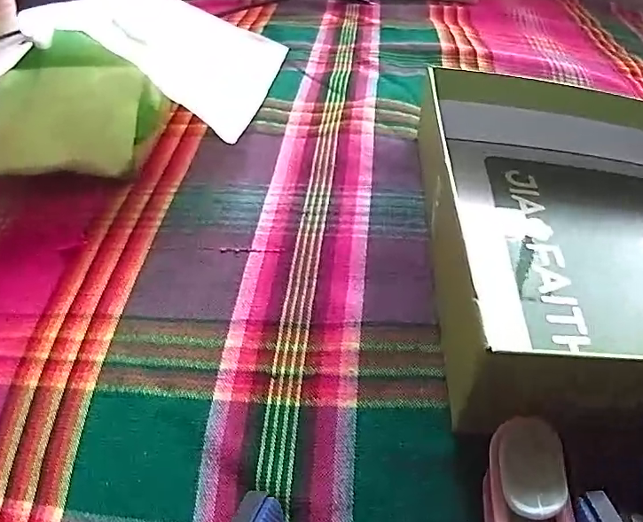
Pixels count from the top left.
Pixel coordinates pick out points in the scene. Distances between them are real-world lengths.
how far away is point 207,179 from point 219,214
2.3 cm.
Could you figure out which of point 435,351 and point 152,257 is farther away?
Point 152,257.
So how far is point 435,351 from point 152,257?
10.1 cm.
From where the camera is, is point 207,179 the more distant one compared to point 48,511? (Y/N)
Y.
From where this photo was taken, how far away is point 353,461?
13.0 cm.
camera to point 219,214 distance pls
20.0 cm.
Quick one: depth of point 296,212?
20.0 cm.
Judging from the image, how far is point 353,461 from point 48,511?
8.3 cm.
